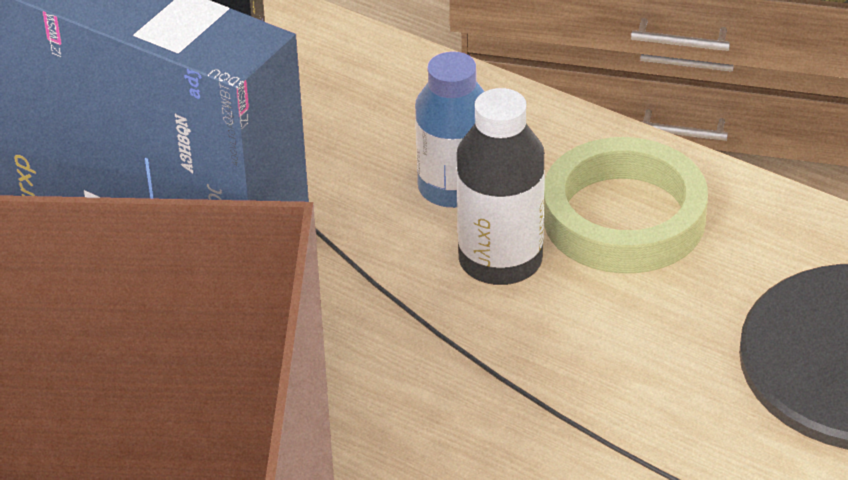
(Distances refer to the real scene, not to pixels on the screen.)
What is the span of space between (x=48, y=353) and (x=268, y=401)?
0.391 ft

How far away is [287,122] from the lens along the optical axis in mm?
1135

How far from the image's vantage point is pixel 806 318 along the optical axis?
134.0 centimetres

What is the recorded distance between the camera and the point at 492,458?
4.206ft

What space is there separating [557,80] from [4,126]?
1.702m

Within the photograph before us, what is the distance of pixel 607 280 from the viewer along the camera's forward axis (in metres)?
1.388

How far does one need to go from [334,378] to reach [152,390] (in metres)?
0.154

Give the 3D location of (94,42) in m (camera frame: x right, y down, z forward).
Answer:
(-0.164, -0.098, 1.121)

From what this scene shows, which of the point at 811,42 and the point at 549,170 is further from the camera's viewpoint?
the point at 811,42

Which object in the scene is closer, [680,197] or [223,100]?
[223,100]

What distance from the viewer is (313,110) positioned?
1.516 meters

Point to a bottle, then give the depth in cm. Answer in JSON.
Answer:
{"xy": [444, 124], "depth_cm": 139.6}

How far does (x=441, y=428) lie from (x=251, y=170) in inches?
9.77

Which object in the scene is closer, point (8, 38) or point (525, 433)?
point (8, 38)

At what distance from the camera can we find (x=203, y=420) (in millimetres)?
1221

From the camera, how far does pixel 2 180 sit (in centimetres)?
124.2

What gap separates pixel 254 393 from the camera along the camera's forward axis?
120.5 centimetres

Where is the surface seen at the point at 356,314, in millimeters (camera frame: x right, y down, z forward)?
(-41, 45, 1371)
